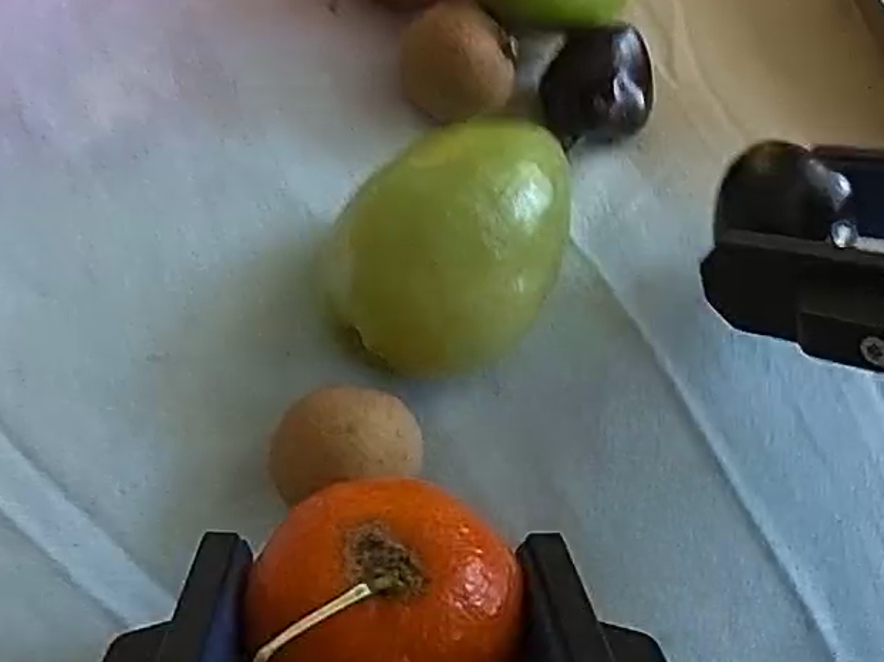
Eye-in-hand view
Prompt: If the camera wanted to lean toward the dark cherry at x=594, y=93, which way would it lean, right or left?
Response: right

Prompt: If a flashlight at the dark cherry at x=594, y=93 were aimed straight at the pale green fruit at x=445, y=253, which way across the photo would its beam point, right or left?
Response: left

Prompt: Ranked by vertical place in the image, with rank 1 nearest the top edge, which of the pale green fruit at x=445, y=253 or the dark cherry at x=594, y=93 has the higher-numbered rank?
Response: the pale green fruit

